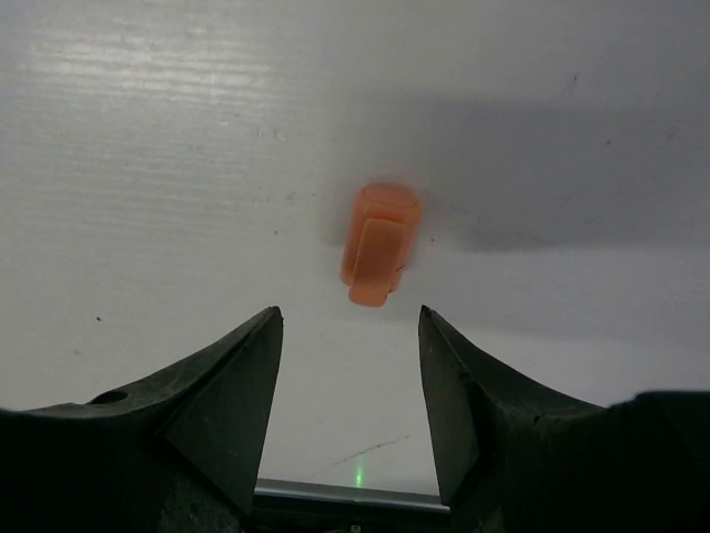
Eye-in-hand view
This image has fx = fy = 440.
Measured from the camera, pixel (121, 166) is 0.152 m away.
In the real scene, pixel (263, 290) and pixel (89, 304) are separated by 0.087 m, point to point.
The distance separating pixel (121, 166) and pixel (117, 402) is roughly 0.108 m.
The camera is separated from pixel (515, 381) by 0.086 m.
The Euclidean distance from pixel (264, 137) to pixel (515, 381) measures 0.106 m.
